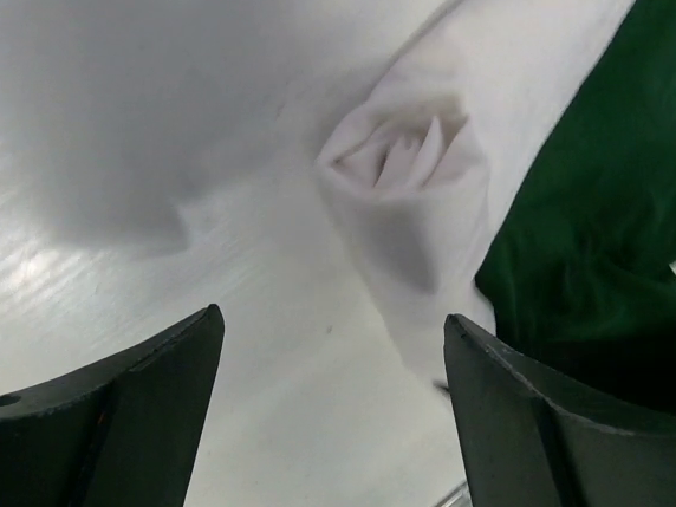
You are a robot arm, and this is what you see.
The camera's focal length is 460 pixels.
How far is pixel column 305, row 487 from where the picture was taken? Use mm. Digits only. 294
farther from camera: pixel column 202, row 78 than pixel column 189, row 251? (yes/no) no
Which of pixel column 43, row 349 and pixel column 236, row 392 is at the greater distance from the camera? pixel column 236, row 392
